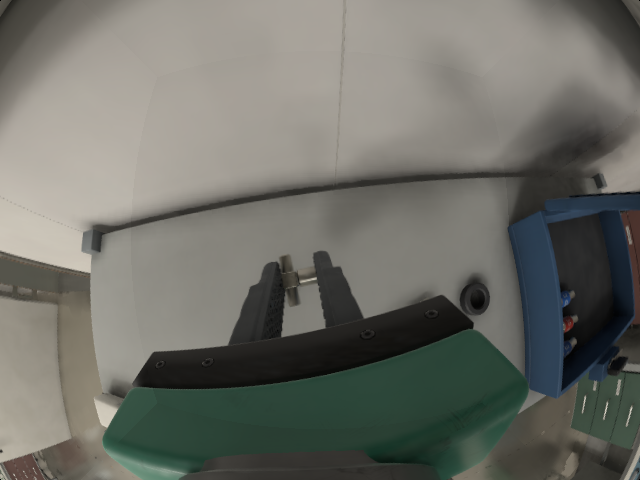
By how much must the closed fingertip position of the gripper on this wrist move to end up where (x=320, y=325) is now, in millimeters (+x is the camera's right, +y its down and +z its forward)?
(17, 61, 44)

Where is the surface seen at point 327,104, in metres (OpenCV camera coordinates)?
(0.005, -0.096, 0.152)

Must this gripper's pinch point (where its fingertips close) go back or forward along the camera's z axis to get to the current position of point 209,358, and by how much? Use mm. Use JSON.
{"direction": "back", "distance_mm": 118}

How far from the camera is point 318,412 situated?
1.65 inches

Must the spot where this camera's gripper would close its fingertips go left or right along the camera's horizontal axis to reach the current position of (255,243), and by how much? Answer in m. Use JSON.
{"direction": "left", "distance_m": 0.052}

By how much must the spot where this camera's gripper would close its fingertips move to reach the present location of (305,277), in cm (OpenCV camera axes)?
(0.6, 0.4, -0.8)

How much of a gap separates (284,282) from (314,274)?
2.3 cm

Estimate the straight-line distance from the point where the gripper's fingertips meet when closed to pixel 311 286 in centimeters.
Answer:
5.8

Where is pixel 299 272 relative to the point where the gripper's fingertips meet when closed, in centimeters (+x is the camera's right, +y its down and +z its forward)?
(0.1, 0.0, -0.6)

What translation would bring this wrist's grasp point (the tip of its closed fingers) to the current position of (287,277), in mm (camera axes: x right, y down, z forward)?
(-8, 4, -7)

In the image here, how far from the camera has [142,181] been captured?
0.637 feet

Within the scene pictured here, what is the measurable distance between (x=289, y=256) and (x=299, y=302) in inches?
1.41

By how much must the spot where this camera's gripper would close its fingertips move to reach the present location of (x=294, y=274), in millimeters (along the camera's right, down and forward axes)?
(-3, 2, -6)

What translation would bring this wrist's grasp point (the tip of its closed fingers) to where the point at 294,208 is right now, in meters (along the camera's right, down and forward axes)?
(-0.011, -0.058, 0.073)

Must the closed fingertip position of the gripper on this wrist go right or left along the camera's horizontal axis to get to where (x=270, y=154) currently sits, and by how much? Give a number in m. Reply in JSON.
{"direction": "left", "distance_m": 0.028}

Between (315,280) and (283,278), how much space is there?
0.078 ft

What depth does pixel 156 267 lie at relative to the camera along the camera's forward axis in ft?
0.805

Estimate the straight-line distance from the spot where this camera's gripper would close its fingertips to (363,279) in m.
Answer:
0.082

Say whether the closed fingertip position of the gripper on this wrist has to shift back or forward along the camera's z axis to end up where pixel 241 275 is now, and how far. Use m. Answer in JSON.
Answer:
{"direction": "forward", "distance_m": 0.058}

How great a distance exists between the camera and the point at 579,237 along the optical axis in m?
0.224
